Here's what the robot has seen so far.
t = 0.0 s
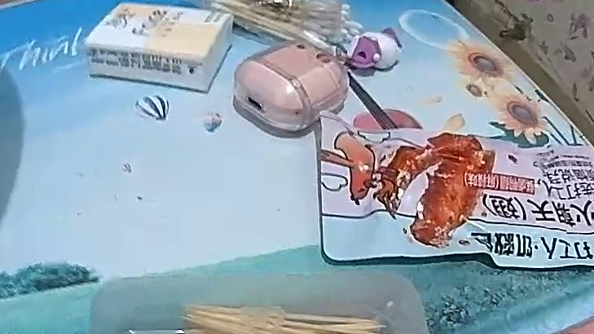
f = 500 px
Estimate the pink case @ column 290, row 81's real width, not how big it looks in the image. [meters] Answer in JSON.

{"result_m": 0.05}

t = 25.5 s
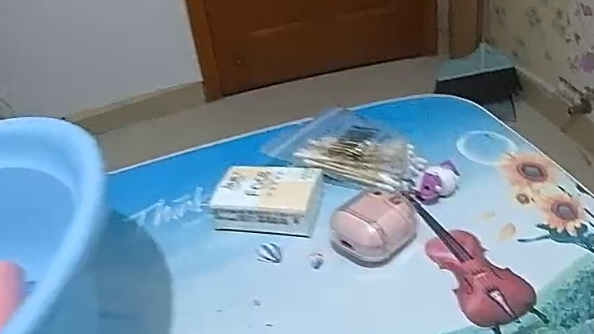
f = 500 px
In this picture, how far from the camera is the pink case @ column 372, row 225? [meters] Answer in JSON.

{"result_m": 0.27}

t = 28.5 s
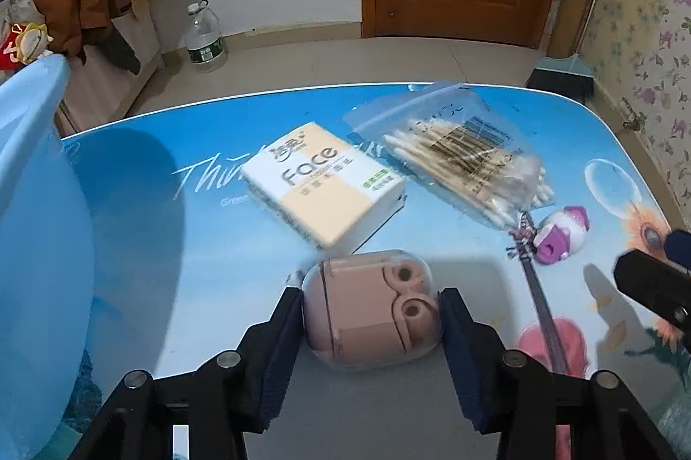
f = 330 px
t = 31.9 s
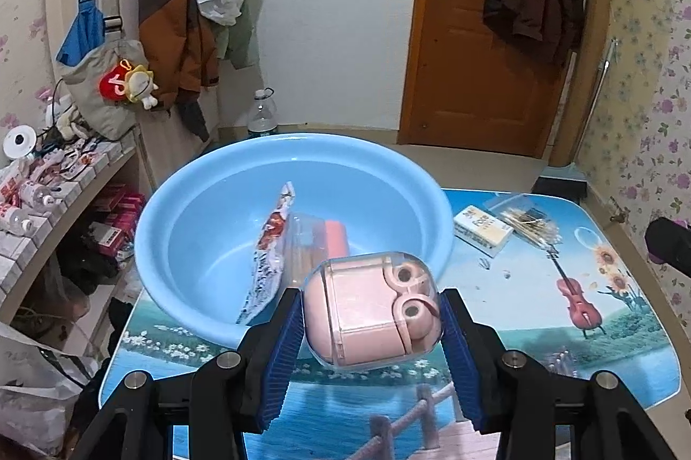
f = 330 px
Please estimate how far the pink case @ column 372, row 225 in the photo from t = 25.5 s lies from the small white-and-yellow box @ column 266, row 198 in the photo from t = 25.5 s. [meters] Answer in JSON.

{"result_m": 0.07}

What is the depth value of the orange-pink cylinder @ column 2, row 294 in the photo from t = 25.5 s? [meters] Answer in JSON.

{"result_m": 0.26}

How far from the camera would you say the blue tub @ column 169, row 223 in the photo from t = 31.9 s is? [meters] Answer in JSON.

{"result_m": 0.25}

